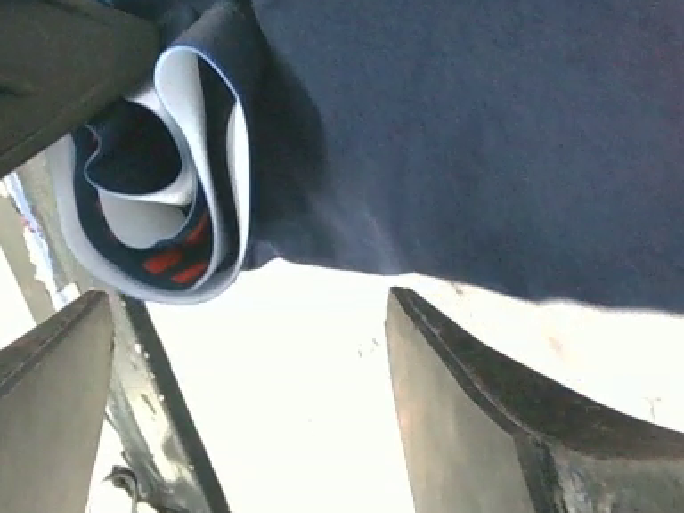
**From the point at (556,171), how far is the point at (570,243)? (Unit: metres)**
0.013 meters.

**For the point at (512,84) and the point at (394,173), which is farther from the camera?**
The point at (394,173).

**What is the true 3D distance from the point at (394,173) to the point at (155,218)? (Unit: metres)**
0.059 meters.

**camera to the point at (367,20) longer than camera to the point at (155,218)?**
No.

**Need depth of the point at (570,243) from the camera. (Unit: metres)**
0.129 meters.

**How far away from the viewer does the point at (556,171) sit? (Unit: metres)**
0.125 meters.

